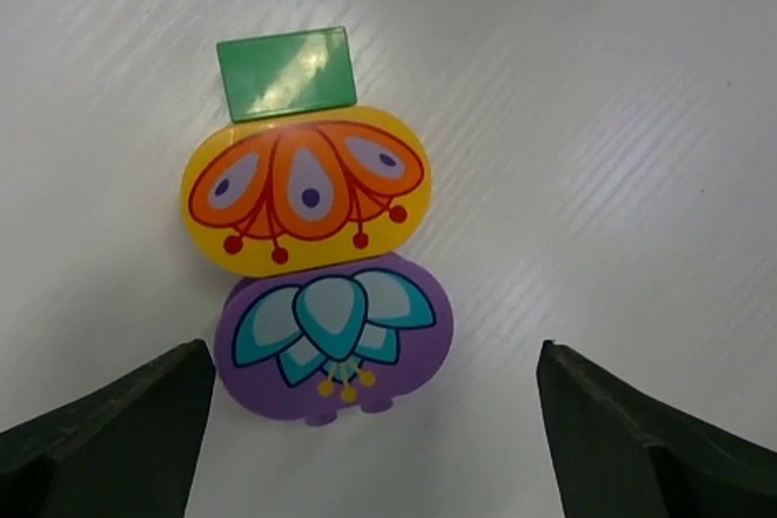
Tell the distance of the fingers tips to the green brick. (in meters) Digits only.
0.072

